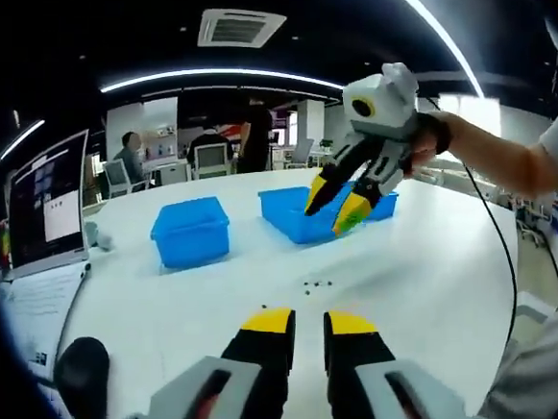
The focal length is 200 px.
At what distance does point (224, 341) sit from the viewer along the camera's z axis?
14.9 centimetres

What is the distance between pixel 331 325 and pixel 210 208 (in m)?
0.379

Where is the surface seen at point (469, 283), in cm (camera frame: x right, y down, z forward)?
(25.8, 9.9, 17.0)

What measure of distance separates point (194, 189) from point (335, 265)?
687mm

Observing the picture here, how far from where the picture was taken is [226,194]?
2.188 ft

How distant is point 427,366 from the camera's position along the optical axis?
9.3 cm

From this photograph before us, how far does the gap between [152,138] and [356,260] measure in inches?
159.00

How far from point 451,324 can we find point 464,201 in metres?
0.740

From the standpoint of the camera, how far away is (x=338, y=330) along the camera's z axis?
80 millimetres

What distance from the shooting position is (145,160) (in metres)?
3.105

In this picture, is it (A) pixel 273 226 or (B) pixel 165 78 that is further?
(B) pixel 165 78

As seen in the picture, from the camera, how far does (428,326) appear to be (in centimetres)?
13.4

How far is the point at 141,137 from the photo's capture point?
2.989 m

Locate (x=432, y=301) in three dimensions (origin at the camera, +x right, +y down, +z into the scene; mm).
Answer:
(173, 105, 164)

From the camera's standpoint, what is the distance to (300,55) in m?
2.825

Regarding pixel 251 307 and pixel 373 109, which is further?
pixel 251 307

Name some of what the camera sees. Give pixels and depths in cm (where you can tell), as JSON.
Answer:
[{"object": "black mouse", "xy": [83, 374]}, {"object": "laptop", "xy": [44, 206]}, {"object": "white table", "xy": [433, 278], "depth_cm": 20.0}]

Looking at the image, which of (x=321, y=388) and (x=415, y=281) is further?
(x=415, y=281)
